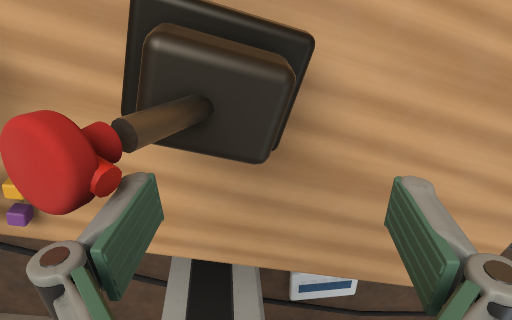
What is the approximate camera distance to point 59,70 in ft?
0.928

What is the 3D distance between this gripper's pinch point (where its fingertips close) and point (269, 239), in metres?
0.296

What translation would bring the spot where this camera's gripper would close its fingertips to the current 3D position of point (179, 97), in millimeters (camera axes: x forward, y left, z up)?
(47, 50, 52)

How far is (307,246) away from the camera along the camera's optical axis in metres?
0.431

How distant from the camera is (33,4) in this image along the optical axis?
255 mm

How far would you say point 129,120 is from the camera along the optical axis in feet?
0.442

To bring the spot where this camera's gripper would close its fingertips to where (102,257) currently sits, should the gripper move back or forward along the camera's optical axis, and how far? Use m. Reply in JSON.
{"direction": "back", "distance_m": 0.039}

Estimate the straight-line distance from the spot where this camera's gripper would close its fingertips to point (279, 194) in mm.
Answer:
246

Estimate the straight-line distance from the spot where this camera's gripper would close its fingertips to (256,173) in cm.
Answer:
22.5

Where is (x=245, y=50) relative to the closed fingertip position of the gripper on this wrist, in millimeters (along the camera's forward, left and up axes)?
(54, 13, 81)

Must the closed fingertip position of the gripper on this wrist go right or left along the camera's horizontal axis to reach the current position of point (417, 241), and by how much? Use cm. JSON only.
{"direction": "right", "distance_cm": 4.7}

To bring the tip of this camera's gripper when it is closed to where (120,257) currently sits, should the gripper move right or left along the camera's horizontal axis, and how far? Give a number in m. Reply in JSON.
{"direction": "left", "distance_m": 0.051}

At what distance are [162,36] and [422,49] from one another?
25.0 cm

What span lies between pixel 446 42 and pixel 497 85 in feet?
0.272

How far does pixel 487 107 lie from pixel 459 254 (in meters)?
0.325

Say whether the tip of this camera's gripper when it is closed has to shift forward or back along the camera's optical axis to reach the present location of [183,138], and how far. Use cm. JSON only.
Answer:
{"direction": "forward", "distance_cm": 6.1}

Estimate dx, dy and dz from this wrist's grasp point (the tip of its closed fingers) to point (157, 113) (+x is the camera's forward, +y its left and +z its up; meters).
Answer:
(0.013, 0.053, 0.037)

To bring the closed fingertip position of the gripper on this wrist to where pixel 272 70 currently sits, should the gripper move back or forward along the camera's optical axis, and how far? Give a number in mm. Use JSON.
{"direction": "forward", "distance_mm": 46}

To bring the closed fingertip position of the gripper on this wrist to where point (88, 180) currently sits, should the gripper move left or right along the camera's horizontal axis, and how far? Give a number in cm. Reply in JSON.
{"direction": "left", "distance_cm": 6.1}

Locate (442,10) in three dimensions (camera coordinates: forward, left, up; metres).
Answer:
(0.285, -0.167, 0.134)
